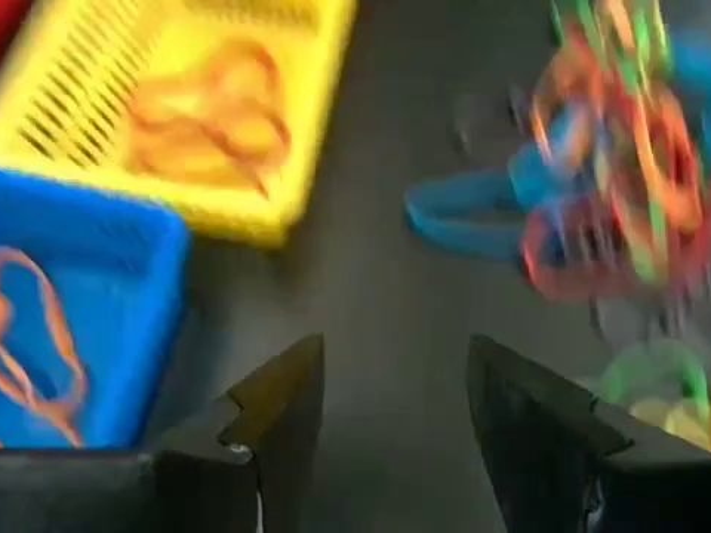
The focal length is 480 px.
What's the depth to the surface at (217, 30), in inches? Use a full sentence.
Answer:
The distance from the camera to the surface at (217, 30) comes out to 10.3 in.
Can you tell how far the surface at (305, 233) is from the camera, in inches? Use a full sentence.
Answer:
Measured from the camera, the surface at (305, 233) is 8.9 in away.
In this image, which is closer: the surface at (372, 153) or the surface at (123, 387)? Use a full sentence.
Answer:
Between the surface at (372, 153) and the surface at (123, 387), the one more in the foreground is the surface at (123, 387).
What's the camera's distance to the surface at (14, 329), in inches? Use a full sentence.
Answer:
The surface at (14, 329) appears at a camera distance of 7.7 in.
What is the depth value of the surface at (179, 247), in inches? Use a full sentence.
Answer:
From the lens, the surface at (179, 247) is about 6.3 in away.
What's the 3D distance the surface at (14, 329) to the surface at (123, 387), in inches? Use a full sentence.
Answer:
The distance separating the surface at (14, 329) and the surface at (123, 387) is roughly 3.4 in.
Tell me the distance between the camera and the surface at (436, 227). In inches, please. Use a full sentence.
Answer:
The distance from the camera to the surface at (436, 227) comes out to 9.2 in.
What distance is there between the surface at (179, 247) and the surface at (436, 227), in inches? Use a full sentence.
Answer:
The 3D distance between the surface at (179, 247) and the surface at (436, 227) comes to 4.8 in.
